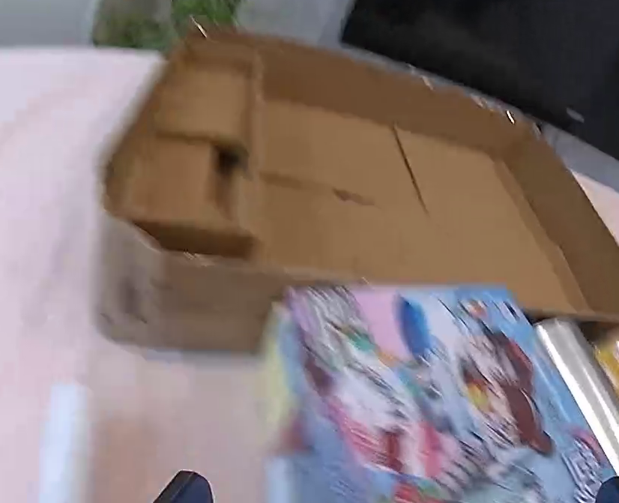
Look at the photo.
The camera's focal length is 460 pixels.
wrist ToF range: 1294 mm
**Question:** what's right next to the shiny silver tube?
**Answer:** The colourful printed pack is right next to the silver tube.

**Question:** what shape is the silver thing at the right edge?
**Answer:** It's a long, straight cylinder.

**Question:** How much more remote from the camera is the surface at (323, 136) than the surface at (54, 463) (centimetres)? A rough figure will do. Just the number.
**Answer:** 29

**Question:** what depth is the open cardboard box at (549, 182) at
I need it in centimetres. A rough figure will do. Just the number.
**Answer:** 51

**Question:** Distance, the open cardboard box at (549, 182) to the pale strip at (58, 467) (centimetres)? A rough figure will do. Just the number.
**Answer:** 56

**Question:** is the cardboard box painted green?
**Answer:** No, it's plain brown.

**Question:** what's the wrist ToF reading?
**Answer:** The wrist ToF reads 1294 mm.

**Question:** How far is the pale strip at (58, 467) from where the picture was taken (centimetres)? A rough figure will do. Just the number.
**Answer:** 20

